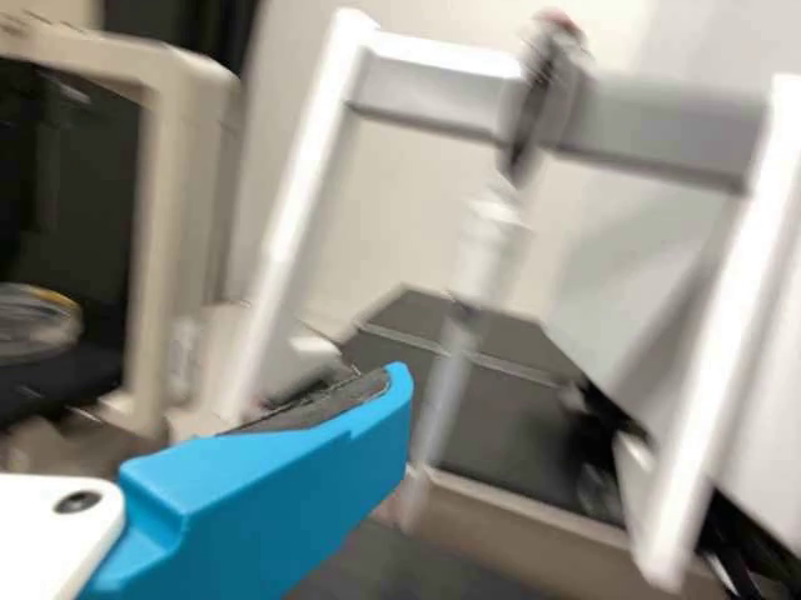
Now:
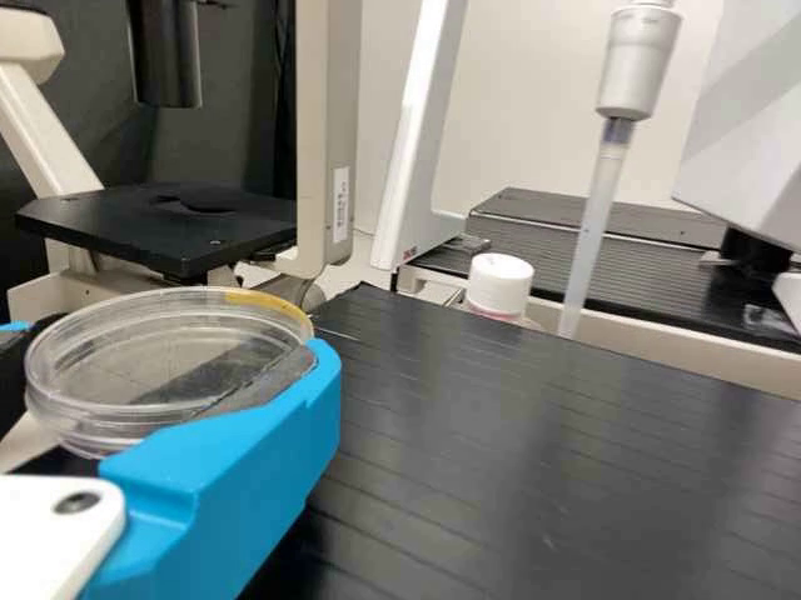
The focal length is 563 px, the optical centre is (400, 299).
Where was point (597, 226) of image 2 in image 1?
[449, 405]
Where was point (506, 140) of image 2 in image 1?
[404, 237]
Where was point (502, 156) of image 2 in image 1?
[400, 252]
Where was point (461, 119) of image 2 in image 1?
[362, 212]
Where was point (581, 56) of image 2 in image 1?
[475, 167]
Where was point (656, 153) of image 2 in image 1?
[541, 261]
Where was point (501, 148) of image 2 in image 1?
[399, 243]
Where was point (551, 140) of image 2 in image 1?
[447, 241]
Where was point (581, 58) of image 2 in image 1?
[475, 168]
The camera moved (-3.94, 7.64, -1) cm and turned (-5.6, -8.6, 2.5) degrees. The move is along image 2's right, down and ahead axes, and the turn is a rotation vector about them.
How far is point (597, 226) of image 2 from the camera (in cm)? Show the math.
Same point in image 1: (449, 405)
Lens distortion: small
Without the rotation = (449, 405) rotated by (5.6, 8.6, -2.5) degrees = (538, 347)
Disparity in y = 347 - 226 = 121 px
Pixels from centre = 347 - 299 = 48 px
Depth = (focal length × move down - pixels from centre × move ahead) / disparity = (563 × 7.64 - 48 × (-1)) / 121 = (4301.32 - (-48)) / 121 = 4349.32 / 121 = 35.9 cm
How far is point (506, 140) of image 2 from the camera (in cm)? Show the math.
Same point in image 1: (404, 237)
Lens distortion: small
Without the rotation = (404, 237) rotated by (5.6, 8.6, -2.5) degrees = (486, 177)
Disparity in y = 177 - 140 = 37 px
Pixels from centre = 177 - 299 = -122 px
Depth = (focal length × move down - pixels from centre × move ahead) / disparity = (563 × 7.64 - (-122) × (-1)) / 37 = (4301.32 - 122) / 37 = 4179.32 / 37 = 113.0 cm
